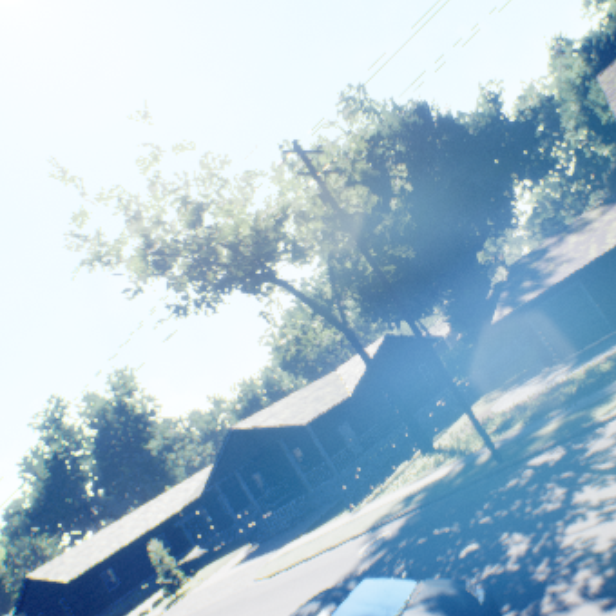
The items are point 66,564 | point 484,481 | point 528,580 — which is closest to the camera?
point 528,580

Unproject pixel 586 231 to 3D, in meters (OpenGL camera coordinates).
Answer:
(14.43, 3.99, -27.86)

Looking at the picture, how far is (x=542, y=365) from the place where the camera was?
100ft

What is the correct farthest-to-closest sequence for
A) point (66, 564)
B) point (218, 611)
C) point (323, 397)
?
point (66, 564) → point (323, 397) → point (218, 611)

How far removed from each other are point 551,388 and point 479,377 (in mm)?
14656

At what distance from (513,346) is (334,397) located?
1531cm

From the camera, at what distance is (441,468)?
2184 cm

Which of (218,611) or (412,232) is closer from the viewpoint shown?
(218,611)

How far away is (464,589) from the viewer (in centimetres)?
832

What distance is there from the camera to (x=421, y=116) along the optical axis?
5425 cm

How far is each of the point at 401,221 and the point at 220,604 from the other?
63.2ft

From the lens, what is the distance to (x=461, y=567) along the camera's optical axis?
1175cm

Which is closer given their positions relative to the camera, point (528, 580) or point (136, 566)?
point (528, 580)

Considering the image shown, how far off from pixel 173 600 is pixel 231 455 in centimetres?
887

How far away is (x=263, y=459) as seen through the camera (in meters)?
44.1

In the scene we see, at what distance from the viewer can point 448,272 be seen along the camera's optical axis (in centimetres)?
5517

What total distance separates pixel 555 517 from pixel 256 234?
17.7 meters

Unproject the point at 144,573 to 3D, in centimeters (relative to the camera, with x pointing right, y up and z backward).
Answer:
(-1323, -2233, -5352)

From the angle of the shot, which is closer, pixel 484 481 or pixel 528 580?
pixel 528 580

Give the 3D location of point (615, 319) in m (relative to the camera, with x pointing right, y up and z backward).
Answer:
(14.73, -0.58, -25.71)

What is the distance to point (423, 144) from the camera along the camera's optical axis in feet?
173

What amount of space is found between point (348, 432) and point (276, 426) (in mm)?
6316

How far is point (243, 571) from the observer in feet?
98.3
